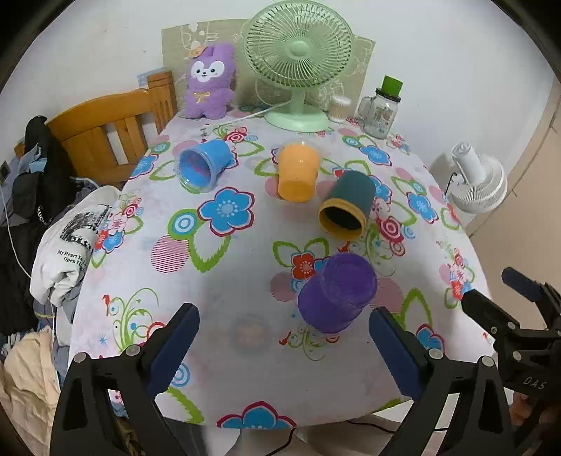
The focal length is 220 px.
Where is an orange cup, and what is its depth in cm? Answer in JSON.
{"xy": [298, 171], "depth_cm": 29.4}
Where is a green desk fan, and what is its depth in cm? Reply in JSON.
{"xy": [298, 69], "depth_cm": 31.9}
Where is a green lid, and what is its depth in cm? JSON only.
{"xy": [392, 86], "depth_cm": 39.0}
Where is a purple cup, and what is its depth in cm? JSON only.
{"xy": [337, 293], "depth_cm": 17.1}
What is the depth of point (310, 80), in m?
0.35
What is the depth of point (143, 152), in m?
0.59
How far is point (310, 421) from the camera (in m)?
0.17
